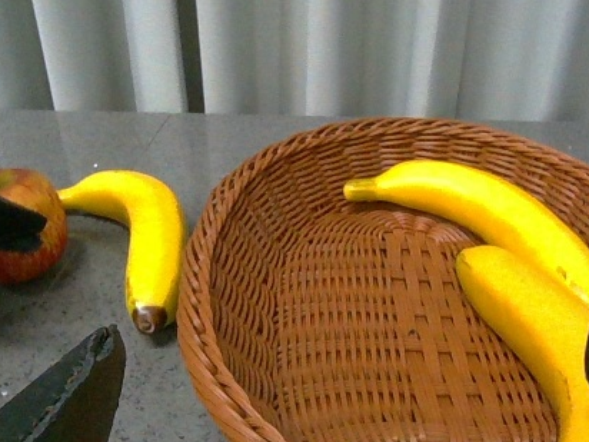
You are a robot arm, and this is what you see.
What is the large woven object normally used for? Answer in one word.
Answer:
Storage
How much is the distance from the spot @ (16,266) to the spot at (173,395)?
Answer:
About 130 millimeters.
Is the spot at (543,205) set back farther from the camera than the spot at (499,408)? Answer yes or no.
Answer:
Yes.
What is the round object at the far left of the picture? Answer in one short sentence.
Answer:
It is an apple.
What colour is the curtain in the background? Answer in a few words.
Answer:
Pale grey
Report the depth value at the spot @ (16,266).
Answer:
About 338 millimeters.
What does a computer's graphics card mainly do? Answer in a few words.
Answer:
Produces images for display
